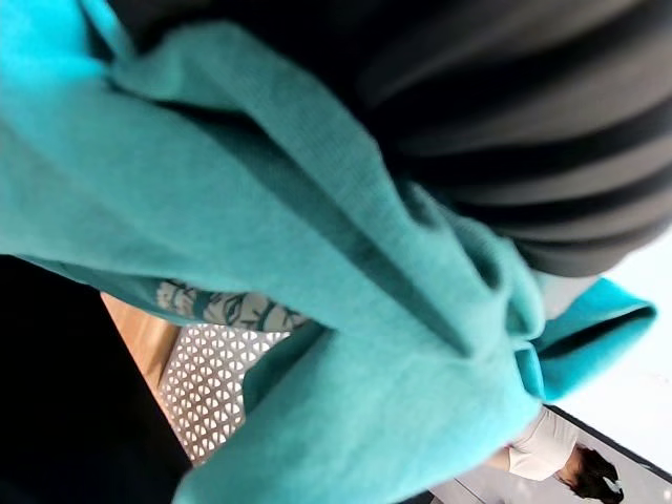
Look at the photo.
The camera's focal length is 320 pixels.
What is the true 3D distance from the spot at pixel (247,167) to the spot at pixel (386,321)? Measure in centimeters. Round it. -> That's roughly 5 cm.
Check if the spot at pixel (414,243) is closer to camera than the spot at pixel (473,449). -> Yep.
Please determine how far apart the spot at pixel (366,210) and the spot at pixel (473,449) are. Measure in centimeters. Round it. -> About 7 cm apart.
